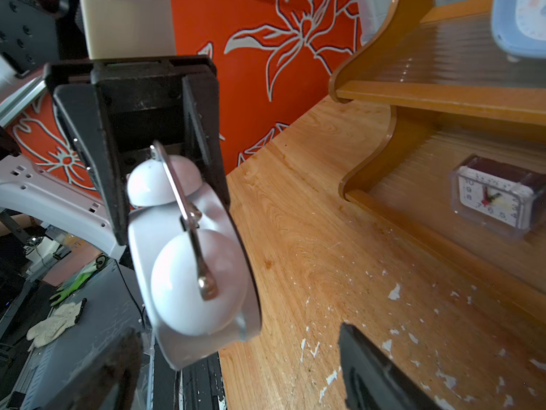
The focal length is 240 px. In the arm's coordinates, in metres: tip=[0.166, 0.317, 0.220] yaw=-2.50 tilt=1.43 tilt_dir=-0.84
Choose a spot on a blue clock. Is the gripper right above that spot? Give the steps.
Blue clock: at (524, 15)
Spot straight below the gripper: (239, 339)
Gap right in the image ≈ 0.207 m
Gap up in the image ≈ 0.149 m
Image right, in the arm's axes = (cos(yaw), sin(yaw)) = (cos(-2.50), sin(-2.50)) = (-0.801, -0.598)
Image up, in the arm's axes = (-sin(yaw), cos(yaw)) = (0.598, -0.801)
Move = gap right * image right + gap up * image up = 0.207 * (-0.801, -0.598) + 0.149 * (0.598, -0.801) = (-0.077, -0.243) m
New position = tip + move = (0.166, 0.317) + (-0.077, -0.243) = (0.089, 0.074) m
Length of the move = sqrt((-0.077)^2 + (-0.243)^2) = 0.255 m
Lined up (within 0.02 m)? 0.255 >= 0.02, so no
